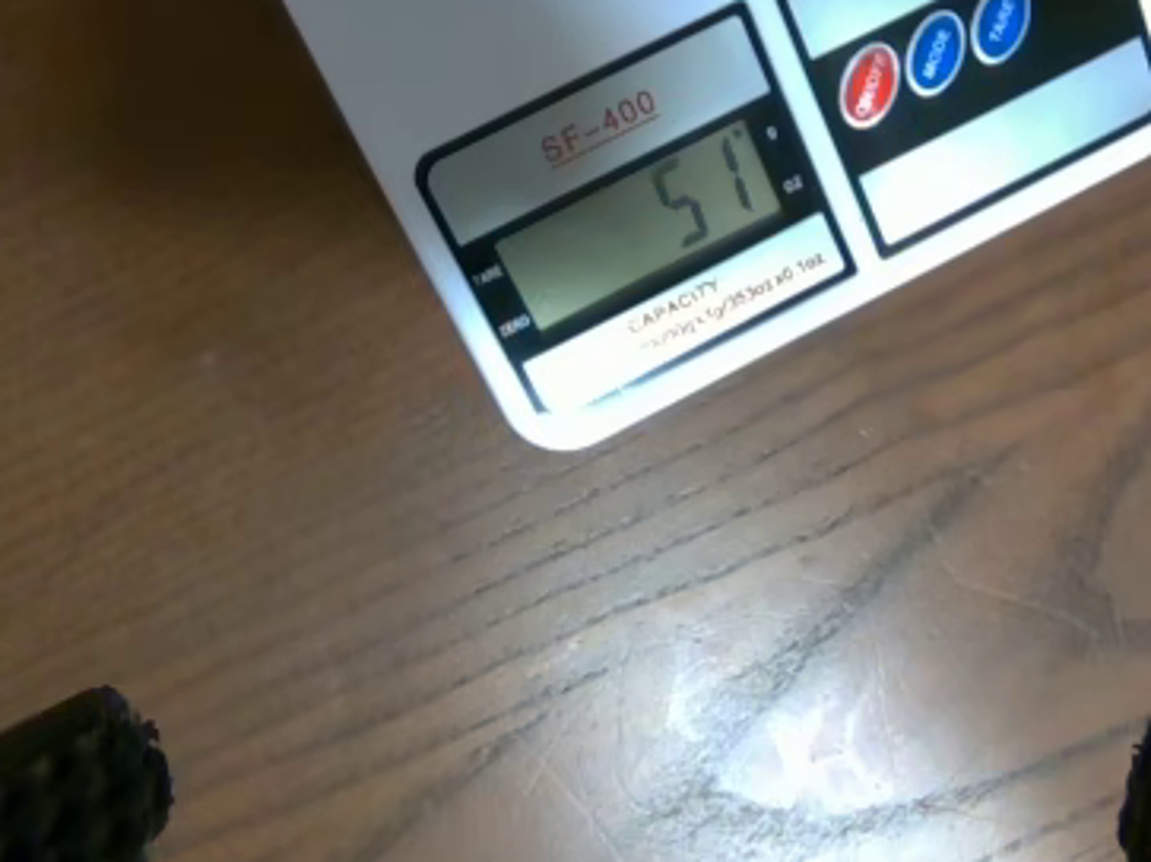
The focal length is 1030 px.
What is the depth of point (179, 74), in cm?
19.4
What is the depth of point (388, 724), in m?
0.214
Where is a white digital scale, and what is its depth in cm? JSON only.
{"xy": [730, 64], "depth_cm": 18.7}
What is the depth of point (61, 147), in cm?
19.2
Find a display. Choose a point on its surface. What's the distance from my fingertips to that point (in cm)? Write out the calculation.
Where the fingertips would meet: at (649, 768), depth ≈ 9.5 cm
Display: at (638, 226), depth ≈ 19.0 cm
Ahead = object depth − fingertip depth = 19.0 − 9.5 = 9.5 cm
Right of the fingertips ≈ -0.3 cm
Down from the fingertips ≈ -6.7 cm
Straight-line distance = √(ahead² + right² + down²) = √(9.5² + (-0.3)² + (-6.7)²) = 11.6 cm
